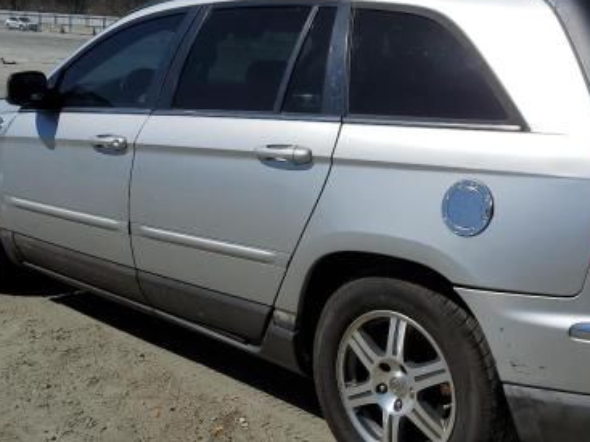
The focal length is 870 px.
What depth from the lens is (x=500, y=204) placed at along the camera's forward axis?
2.58 metres

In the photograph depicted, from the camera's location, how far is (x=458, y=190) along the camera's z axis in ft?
8.81

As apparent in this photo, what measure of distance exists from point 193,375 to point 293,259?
1231mm

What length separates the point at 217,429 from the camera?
3.66 metres

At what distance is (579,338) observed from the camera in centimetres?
246

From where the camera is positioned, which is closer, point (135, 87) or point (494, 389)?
point (494, 389)

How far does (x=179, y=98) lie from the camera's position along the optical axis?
390 cm

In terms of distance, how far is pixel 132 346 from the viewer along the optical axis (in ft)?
15.1

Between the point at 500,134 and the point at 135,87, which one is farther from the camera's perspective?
the point at 135,87

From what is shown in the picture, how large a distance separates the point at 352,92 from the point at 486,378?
114cm

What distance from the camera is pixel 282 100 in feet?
11.2

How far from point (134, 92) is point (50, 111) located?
633 millimetres

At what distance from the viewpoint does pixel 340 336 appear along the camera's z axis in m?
3.16

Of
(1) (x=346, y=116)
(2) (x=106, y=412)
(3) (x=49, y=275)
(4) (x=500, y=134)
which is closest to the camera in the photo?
(4) (x=500, y=134)

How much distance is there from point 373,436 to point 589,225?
1.20 m

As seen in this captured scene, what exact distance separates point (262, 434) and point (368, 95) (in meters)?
1.48

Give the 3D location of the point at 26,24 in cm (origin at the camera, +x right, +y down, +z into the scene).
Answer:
(-1819, -1337, 6105)

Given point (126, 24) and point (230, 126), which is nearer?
point (230, 126)

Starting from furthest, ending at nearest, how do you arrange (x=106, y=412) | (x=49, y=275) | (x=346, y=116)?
(x=49, y=275)
(x=106, y=412)
(x=346, y=116)

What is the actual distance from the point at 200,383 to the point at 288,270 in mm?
1096

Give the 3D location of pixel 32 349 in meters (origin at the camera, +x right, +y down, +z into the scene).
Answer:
(-1.32, 0.65, 4.56)

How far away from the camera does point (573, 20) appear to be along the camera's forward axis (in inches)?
103

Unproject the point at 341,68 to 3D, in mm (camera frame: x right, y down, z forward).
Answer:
(174, -568, 3227)
